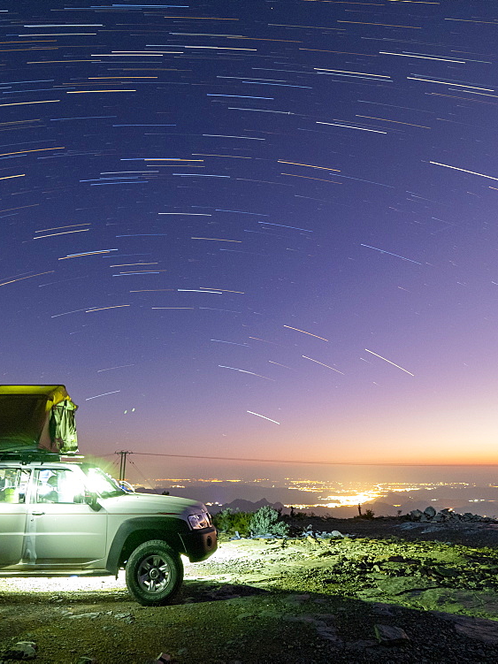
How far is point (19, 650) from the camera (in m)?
5.266
